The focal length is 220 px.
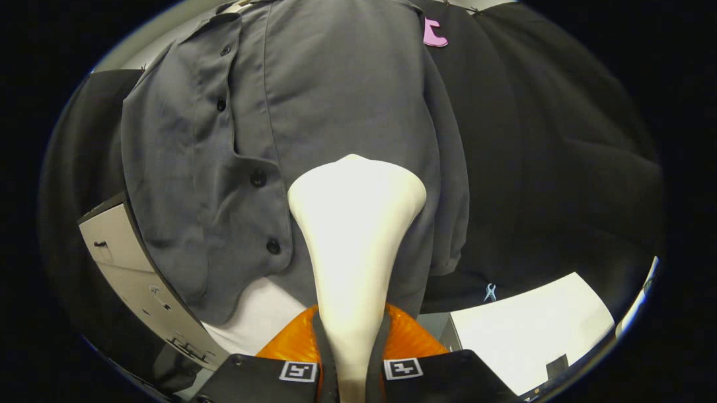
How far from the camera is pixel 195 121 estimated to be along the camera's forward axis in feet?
0.606

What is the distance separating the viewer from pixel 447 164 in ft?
0.686

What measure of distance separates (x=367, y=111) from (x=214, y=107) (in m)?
0.170

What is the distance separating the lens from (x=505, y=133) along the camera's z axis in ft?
2.573

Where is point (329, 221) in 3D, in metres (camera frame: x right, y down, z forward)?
(-0.017, 0.014, 0.128)

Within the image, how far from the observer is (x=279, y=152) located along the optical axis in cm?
19.1

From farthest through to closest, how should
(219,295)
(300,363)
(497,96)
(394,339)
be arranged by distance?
(497,96), (219,295), (394,339), (300,363)

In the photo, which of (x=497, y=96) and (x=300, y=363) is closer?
(x=300, y=363)

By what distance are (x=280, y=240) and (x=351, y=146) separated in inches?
4.84

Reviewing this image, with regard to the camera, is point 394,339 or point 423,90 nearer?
point 394,339

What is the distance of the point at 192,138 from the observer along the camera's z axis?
19.1cm

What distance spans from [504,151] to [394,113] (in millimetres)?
916

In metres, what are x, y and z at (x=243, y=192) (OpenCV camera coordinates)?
(-0.115, -0.012, 0.196)

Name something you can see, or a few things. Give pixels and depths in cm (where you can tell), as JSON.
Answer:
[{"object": "light grey panel", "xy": [133, 280]}, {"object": "white tabletop", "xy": [536, 333]}, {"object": "white garment steamer", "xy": [355, 234], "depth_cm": 12.2}, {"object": "dark grey button-up shirt", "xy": [332, 102], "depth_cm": 18.1}]

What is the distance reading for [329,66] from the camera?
173 mm

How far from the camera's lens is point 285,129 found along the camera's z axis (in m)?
0.187

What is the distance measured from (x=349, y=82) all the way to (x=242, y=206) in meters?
0.174

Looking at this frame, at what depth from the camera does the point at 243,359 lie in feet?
0.182
